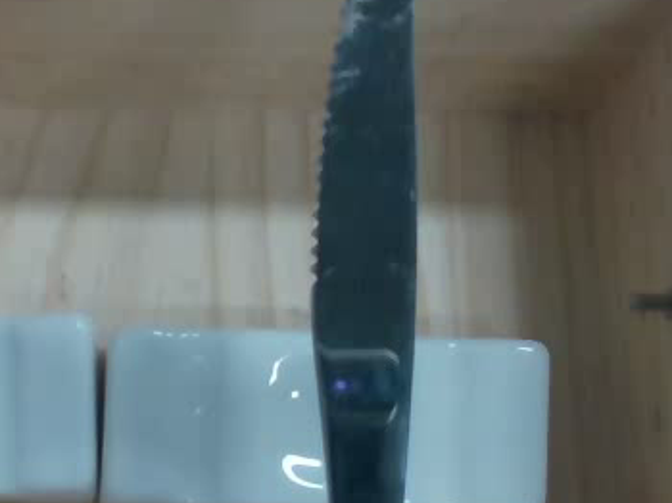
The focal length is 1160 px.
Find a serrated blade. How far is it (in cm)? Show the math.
Position in the image: (367, 177)
Opposite edges: (317, 246), (415, 246)
Apparent size = 415 - 317 = 98 px
True size: about 1.4 cm
Depth = focal length * true size / apparent size = 1160 * 1.4 / 98 = 16.6 cm
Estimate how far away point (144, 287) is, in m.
0.309
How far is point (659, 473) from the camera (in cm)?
27.8
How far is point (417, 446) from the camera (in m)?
0.280
